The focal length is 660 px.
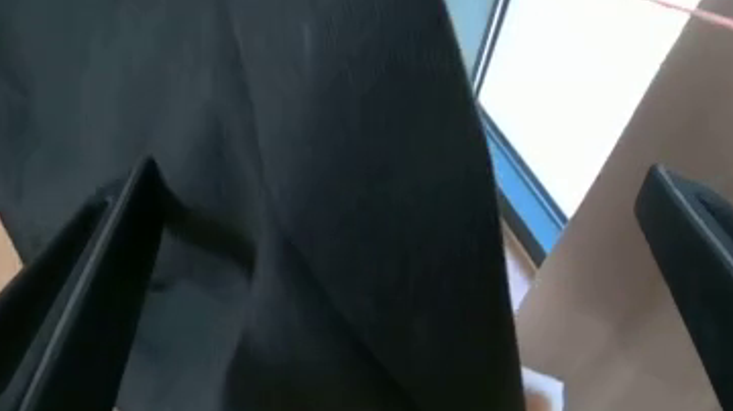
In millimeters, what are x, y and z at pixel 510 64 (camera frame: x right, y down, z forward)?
(322, -318, 1499)

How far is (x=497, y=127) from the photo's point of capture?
1.617 meters

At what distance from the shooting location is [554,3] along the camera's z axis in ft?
4.257

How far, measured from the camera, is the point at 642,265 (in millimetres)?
944

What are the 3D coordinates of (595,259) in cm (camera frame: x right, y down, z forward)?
(33.6, 8.0, 97.5)

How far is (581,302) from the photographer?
105.6cm

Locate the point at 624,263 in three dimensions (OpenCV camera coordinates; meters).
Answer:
(0.372, 0.084, 0.958)

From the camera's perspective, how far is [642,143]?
803 mm

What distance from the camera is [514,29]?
1440 mm

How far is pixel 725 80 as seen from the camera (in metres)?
0.707

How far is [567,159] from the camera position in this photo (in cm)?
142.9

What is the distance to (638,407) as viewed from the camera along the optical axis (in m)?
1.000
